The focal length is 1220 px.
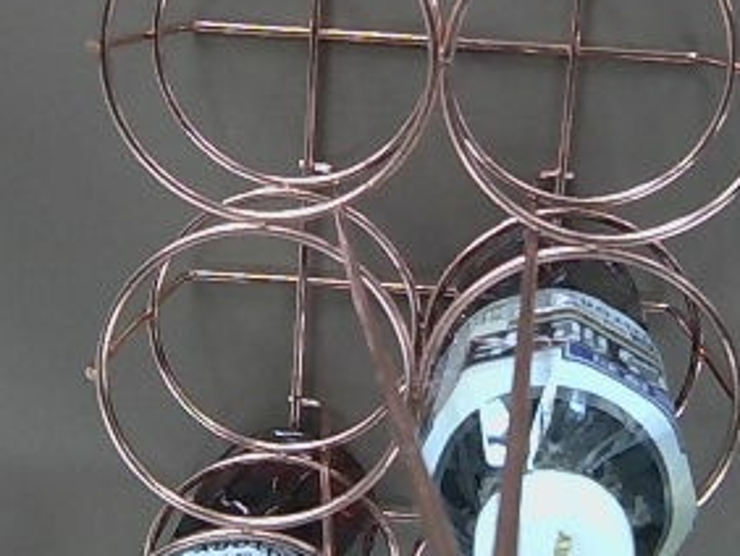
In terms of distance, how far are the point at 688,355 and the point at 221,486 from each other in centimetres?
17.2

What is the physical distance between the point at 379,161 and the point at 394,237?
0.030 m

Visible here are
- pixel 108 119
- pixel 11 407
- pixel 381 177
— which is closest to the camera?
pixel 381 177

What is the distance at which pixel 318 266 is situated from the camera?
1.437 ft

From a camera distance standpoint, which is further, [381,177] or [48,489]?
[48,489]

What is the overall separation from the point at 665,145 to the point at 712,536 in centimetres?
14.9

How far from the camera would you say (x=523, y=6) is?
0.410 metres

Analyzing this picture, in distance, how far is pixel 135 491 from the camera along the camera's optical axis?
0.465 m

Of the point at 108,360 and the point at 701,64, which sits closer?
the point at 701,64

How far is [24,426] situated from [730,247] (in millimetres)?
267

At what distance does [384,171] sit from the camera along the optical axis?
402 millimetres

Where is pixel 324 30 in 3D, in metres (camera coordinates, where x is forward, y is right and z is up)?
(0.415, -0.016, 0.085)

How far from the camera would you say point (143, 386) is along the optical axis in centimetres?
45.4

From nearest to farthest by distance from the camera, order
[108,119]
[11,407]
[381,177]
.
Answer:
[381,177] < [108,119] < [11,407]

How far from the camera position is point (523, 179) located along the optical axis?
0.425 m

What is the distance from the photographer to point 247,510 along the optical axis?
0.388 m

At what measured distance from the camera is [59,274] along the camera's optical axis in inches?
17.51

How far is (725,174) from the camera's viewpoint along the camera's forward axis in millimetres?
421

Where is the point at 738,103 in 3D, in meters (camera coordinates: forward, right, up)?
(0.414, 0.125, 0.059)

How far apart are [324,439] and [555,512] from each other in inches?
6.98

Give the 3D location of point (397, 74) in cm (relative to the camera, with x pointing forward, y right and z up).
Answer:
(41.9, 0.9, 7.0)

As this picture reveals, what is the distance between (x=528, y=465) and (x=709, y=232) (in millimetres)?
202

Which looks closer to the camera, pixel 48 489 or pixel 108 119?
pixel 108 119
